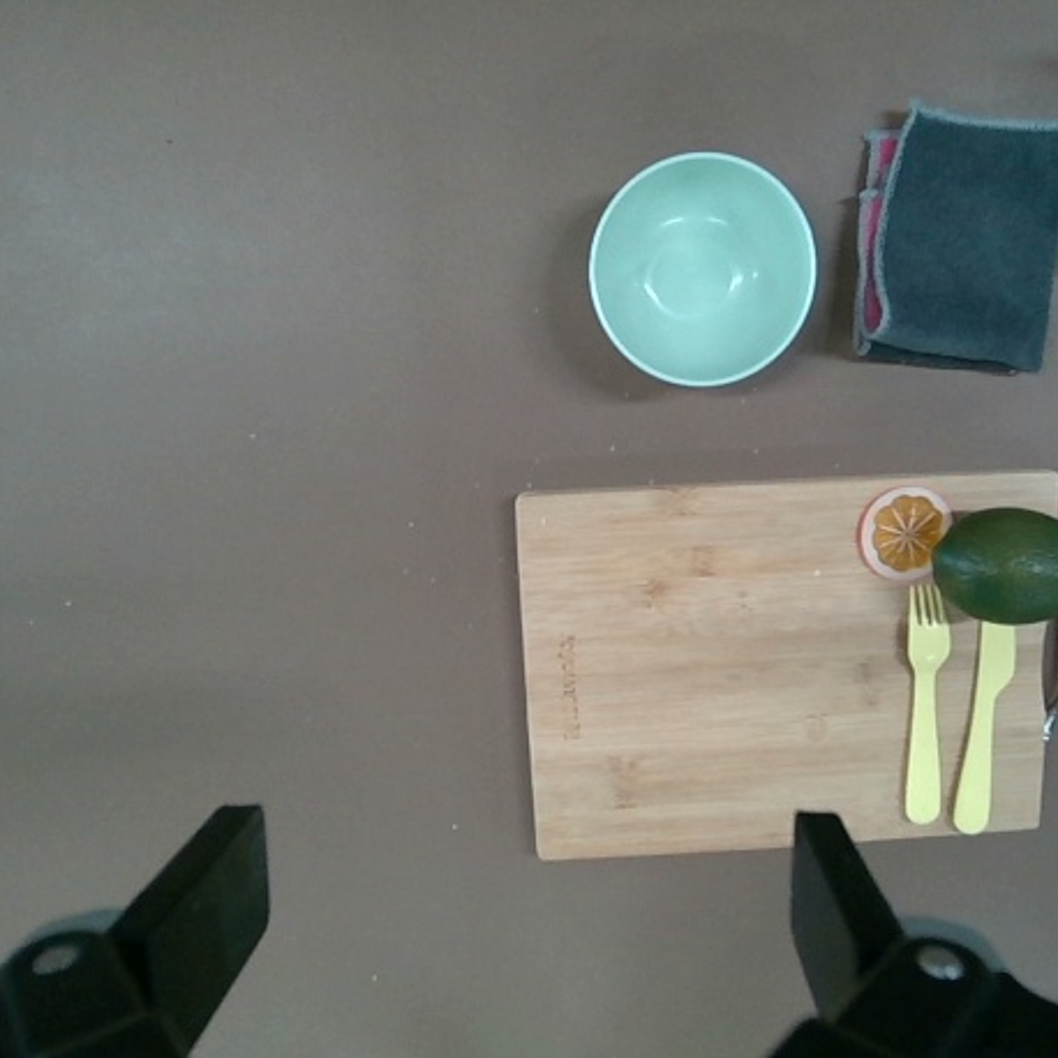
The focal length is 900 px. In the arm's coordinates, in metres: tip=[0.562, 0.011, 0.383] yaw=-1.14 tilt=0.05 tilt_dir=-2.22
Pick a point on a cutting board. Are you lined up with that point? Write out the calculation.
Cutting board: at (717, 671)
Going straight down, the gripper lands at: (559, 510)
Gap right in the picture ≈ 0.096 m
Gap up in the picture ≈ -0.102 m
Picture right, in the arm's axes = (cos(yaw), sin(yaw)) = (cos(-1.14), sin(-1.14)) = (0.418, -0.909)
Picture up, in the arm's axes = (-sin(yaw), cos(yaw)) = (0.909, 0.418)
Move = gap right * picture right + gap up * picture up = 0.096 * (0.418, -0.909) + (-0.102) * (0.909, 0.418) = (-0.053, -0.130) m
Target = tip + move = (0.562, 0.011) + (-0.053, -0.130) = (0.509, -0.119) m
Distance to move = sqrt((-0.053)^2 + (-0.130)^2) = 0.140 m
Lined up (within 0.02 m)? 0.140 >= 0.02, so no
